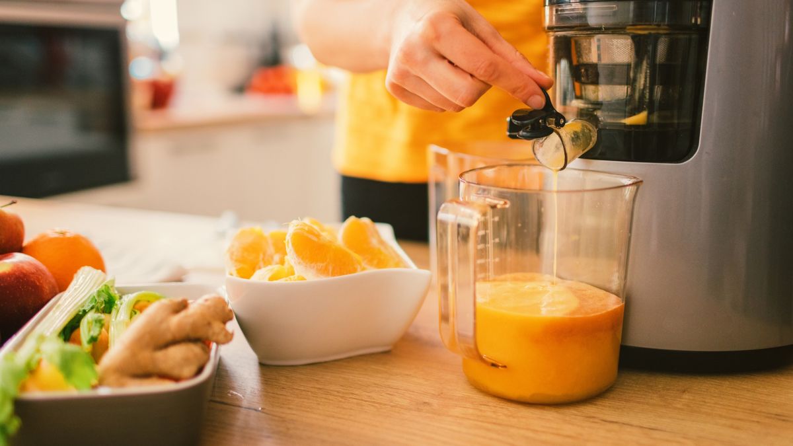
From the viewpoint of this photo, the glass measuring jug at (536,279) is 78 centimeters away.
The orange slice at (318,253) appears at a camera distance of 77 centimeters.
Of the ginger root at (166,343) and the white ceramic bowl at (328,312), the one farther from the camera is the white ceramic bowl.
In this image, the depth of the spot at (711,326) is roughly 78 centimeters.
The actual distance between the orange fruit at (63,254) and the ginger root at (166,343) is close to 23 centimeters.
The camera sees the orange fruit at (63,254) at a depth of 86 centimeters.
